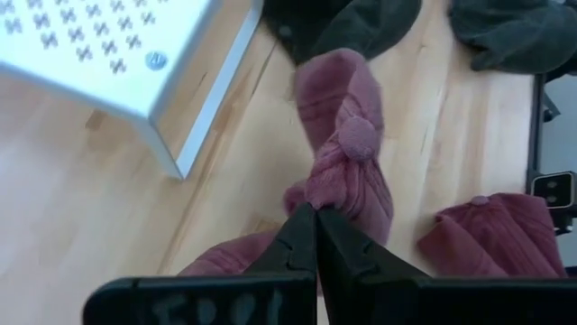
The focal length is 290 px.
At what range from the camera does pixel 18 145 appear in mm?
256

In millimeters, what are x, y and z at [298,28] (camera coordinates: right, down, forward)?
(9, -161, 343)

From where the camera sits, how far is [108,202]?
0.26 m

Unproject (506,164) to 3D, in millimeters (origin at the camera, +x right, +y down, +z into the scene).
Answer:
(278, -1, 374)

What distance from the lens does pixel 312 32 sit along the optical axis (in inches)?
13.37

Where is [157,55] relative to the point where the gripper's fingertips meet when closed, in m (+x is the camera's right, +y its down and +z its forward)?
(-0.076, -0.074, 0.035)

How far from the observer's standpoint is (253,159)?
30.1 cm

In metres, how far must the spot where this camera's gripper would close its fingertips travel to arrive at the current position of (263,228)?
0.18

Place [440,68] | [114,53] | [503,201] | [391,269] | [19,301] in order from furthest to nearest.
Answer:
[440,68] > [503,201] > [19,301] > [114,53] > [391,269]

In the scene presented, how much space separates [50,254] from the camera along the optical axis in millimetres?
241

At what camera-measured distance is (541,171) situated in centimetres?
38.1

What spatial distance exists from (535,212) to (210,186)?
1.110 feet

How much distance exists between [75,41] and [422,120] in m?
0.35

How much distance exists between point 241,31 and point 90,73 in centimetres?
23.3

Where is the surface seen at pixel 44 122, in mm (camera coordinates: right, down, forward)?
(-227, -40, 266)

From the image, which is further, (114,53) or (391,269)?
(114,53)

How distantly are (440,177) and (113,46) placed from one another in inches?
13.51

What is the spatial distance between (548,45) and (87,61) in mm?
535

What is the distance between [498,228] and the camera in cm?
30.4

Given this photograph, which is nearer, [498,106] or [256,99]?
[256,99]

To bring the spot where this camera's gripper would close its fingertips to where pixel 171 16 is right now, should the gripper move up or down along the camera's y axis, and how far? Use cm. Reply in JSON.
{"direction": "up", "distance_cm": 9.7}

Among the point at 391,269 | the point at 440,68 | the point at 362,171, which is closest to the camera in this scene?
the point at 391,269

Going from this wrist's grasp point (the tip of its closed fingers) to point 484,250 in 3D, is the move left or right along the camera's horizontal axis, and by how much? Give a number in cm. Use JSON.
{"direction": "right", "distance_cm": 18.0}

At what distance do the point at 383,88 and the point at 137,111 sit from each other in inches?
11.90

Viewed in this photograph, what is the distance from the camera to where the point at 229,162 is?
0.29 metres

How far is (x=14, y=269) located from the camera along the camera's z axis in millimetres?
233

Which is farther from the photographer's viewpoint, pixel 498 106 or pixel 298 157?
pixel 498 106
